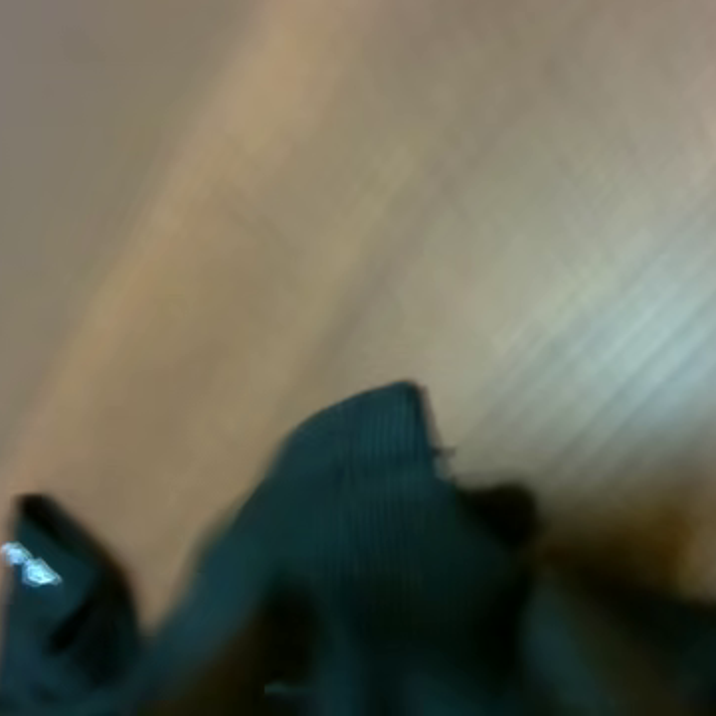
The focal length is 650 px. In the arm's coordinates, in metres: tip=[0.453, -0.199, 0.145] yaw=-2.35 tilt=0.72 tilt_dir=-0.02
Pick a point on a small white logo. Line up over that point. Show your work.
Small white logo: pixel (36, 573)
Going straight down, the gripper lands at: (646, 485)
Gap right in the image: about -0.384 m
Gap up in the image: about -0.085 m
Image right, in the arm's axes = (cos(yaw), sin(yaw)) = (cos(-2.35), sin(-2.35)) = (-0.703, -0.711)
Image up, in the arm's axes = (-sin(yaw), cos(yaw)) = (0.711, -0.703)
Move = gap right * image right + gap up * image up = -0.384 * (-0.703, -0.711) + (-0.085) * (0.711, -0.703) = (0.210, 0.333) m
Goal = tip + move = (0.453, -0.199) + (0.210, 0.333) = (0.663, 0.134) m
Length of the move = sqrt(0.210^2 + 0.333^2) = 0.394 m
Lined up to begin with (within 0.02 m)? 0.394 >= 0.02, so no
